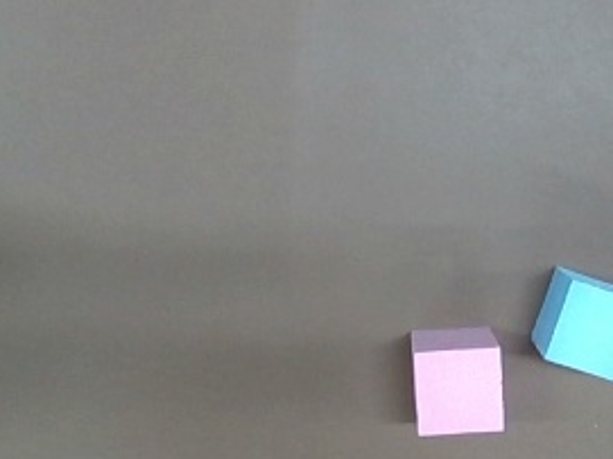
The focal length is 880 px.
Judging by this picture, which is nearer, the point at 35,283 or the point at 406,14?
the point at 406,14

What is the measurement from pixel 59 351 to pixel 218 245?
0.474ft

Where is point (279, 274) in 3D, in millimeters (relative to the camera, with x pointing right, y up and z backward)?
(-18, -33, -662)

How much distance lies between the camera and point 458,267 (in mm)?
648

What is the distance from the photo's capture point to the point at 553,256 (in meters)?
0.640

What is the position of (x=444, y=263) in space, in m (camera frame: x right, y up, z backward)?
(0.104, -0.025, -0.649)

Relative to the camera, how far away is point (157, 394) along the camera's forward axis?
2.240 ft

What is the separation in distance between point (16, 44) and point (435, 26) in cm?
30.3

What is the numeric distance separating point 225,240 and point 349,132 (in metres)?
0.122

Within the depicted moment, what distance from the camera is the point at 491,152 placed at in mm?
635

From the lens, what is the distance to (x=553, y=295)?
62.3 centimetres

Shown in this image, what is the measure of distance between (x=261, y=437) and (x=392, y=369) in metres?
0.113

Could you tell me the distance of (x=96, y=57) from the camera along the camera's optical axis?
657 mm

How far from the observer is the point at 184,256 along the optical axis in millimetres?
668

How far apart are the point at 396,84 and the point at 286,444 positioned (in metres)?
0.284

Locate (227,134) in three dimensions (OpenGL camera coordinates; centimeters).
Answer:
(-5.6, 7.0, -65.4)

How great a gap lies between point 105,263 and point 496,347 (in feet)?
0.967

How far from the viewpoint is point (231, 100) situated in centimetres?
65.0

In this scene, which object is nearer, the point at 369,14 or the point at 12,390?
the point at 369,14

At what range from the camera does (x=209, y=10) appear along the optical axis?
0.644 m
